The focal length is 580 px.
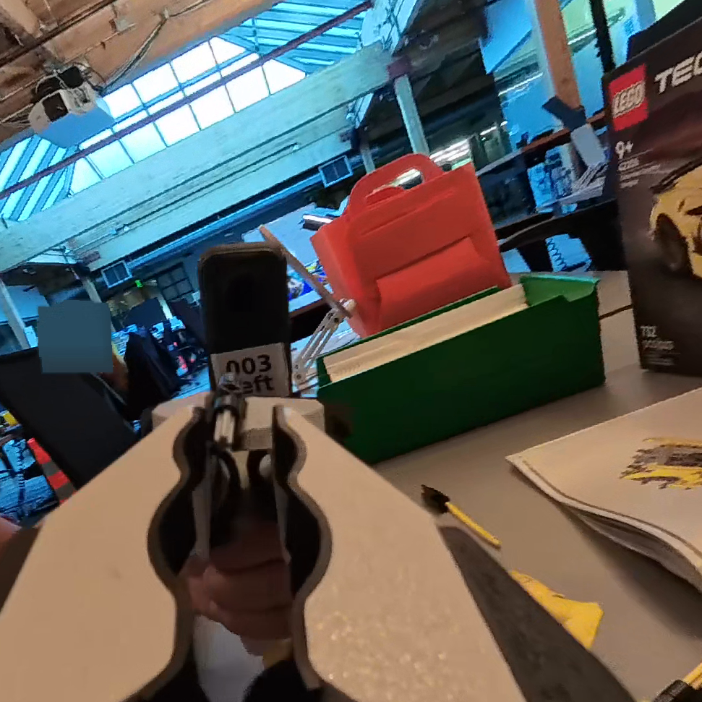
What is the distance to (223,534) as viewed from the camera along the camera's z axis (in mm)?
229

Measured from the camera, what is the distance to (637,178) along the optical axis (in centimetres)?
58.3

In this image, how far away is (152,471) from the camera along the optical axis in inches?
3.98

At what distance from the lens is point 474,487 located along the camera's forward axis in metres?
0.503

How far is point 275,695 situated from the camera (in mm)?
305

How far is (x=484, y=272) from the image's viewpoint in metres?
1.201

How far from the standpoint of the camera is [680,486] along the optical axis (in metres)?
0.385

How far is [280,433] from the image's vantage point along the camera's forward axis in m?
0.122
